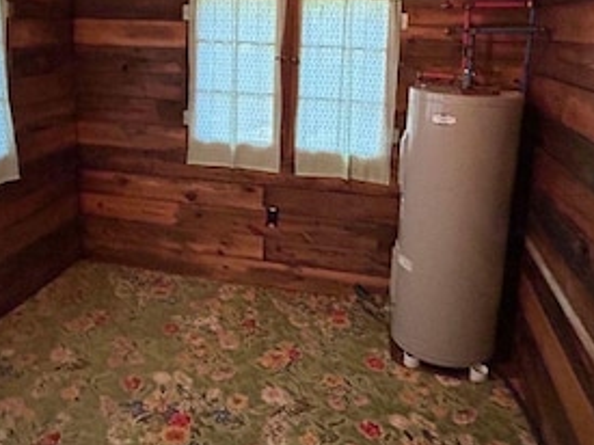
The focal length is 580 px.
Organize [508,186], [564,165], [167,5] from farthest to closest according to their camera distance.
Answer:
[167,5] > [508,186] > [564,165]

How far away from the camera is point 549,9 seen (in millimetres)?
2389

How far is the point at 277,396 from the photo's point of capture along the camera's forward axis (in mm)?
2618

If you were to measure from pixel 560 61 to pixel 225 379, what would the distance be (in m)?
1.92

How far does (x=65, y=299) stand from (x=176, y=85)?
1332 mm

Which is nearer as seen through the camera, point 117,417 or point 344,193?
point 117,417

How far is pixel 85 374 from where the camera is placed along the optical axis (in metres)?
2.67

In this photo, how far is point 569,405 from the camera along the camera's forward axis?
2.03 m

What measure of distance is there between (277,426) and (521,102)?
1.62 m

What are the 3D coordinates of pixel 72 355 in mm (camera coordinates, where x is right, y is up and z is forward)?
(-1053, -587, 2798)

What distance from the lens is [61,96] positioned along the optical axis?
10.6 feet

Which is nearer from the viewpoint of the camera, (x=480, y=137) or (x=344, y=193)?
(x=480, y=137)

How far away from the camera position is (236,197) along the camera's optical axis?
3379 mm

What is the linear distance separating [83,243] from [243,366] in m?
1.52

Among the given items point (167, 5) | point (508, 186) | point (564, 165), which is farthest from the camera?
point (167, 5)

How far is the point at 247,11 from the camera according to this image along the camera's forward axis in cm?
297

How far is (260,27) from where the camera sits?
9.80 feet

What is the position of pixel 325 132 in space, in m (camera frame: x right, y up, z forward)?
(0.15, 0.51, 3.13)

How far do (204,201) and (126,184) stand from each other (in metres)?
0.51

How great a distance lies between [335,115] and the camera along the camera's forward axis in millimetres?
3083

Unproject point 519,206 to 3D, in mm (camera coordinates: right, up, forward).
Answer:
(999, 100, 2700)

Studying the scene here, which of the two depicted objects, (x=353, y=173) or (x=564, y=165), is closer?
(x=564, y=165)

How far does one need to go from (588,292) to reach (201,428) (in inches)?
58.4
